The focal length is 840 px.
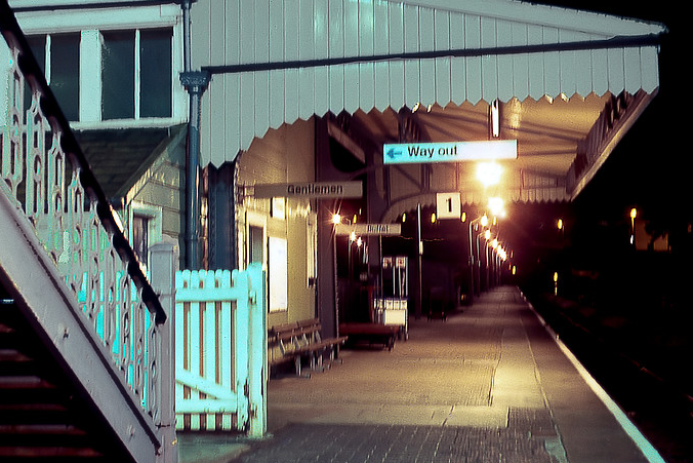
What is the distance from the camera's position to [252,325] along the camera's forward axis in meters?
8.00

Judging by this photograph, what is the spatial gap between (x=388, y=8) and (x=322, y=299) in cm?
749

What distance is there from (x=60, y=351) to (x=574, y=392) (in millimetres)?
7598

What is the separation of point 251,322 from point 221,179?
361cm

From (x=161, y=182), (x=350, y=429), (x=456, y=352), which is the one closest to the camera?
(x=350, y=429)

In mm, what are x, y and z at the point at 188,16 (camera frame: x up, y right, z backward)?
(2803, -2071, -10915)

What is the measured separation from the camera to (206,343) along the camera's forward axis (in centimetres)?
802

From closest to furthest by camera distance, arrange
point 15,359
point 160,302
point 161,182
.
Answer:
point 15,359 → point 160,302 → point 161,182

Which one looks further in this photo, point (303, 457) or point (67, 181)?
point (67, 181)

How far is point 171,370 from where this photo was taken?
6.12 metres

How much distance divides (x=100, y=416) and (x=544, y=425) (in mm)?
4731

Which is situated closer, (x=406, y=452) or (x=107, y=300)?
(x=107, y=300)

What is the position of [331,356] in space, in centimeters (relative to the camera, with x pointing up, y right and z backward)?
(-224, -27, -1516)

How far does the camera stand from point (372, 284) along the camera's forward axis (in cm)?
2399

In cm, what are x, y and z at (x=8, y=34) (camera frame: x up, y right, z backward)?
(107, -184, -452)

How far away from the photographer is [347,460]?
675 centimetres

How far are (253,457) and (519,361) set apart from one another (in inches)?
355

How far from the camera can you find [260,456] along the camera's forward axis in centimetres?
690

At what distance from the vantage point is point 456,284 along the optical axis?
4442 cm

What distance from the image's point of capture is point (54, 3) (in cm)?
1131

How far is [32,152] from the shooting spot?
4657 mm

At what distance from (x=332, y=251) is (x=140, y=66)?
6836 millimetres
